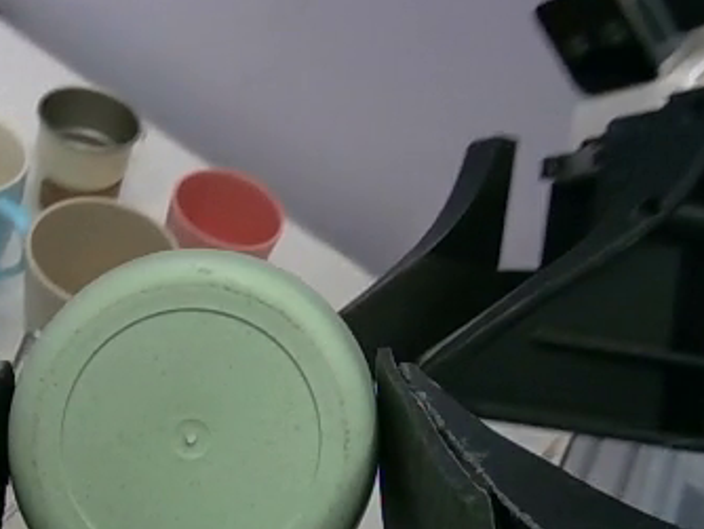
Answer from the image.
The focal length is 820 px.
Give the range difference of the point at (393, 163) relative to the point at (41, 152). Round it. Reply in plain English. The point at (393, 163) is more remote from the camera than the point at (41, 152) by 15 centimeters.
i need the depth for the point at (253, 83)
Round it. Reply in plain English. In camera coordinates, the point at (253, 83) has a depth of 76 centimeters.
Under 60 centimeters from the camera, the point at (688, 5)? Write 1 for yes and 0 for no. 1
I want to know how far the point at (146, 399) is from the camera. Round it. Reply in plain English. The point at (146, 399) lies at roughly 12 centimeters from the camera.
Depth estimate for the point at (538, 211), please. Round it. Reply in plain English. From the look of it, the point at (538, 211) is 69 centimeters from the camera.
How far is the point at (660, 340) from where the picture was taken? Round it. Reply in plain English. The estimated depth of the point at (660, 340) from the camera is 23 centimeters.
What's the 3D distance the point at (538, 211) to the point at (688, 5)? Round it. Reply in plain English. In the real scene, the point at (538, 211) and the point at (688, 5) are separated by 41 centimeters, point to point.
